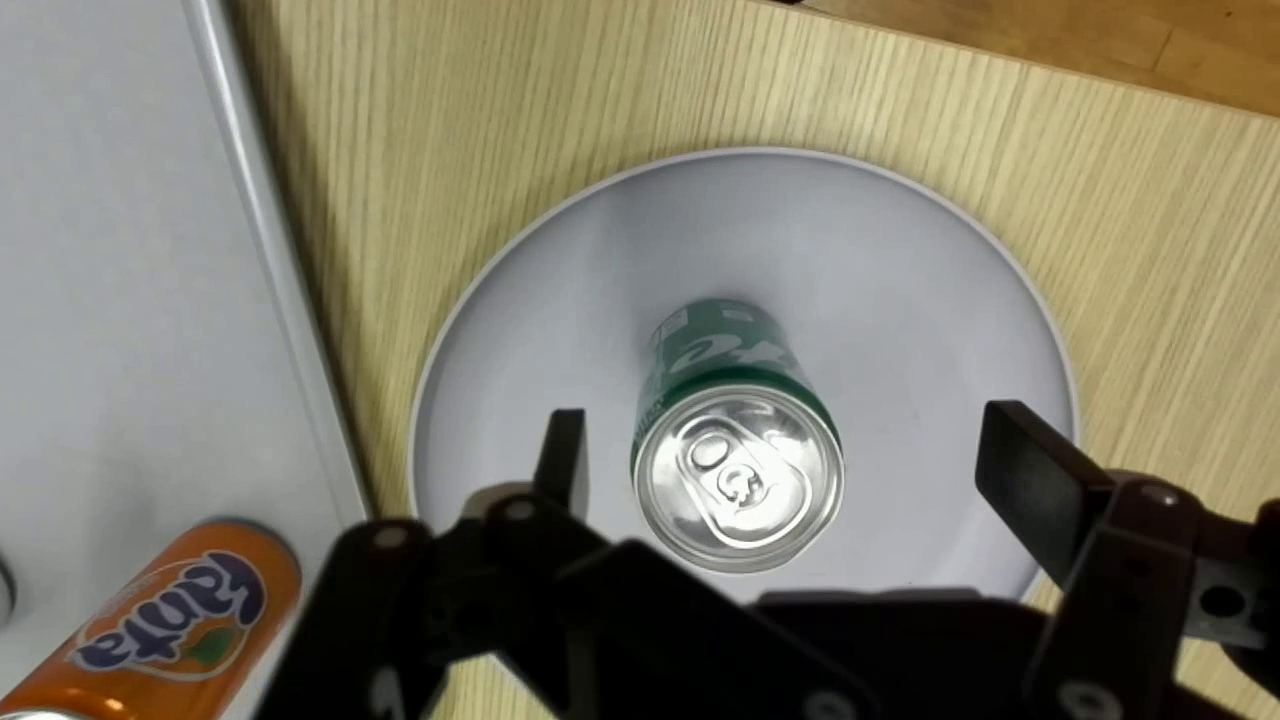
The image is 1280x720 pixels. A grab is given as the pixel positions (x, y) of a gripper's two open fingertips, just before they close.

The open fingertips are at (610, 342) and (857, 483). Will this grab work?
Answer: Yes

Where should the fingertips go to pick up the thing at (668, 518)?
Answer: [[600, 466], [854, 395]]

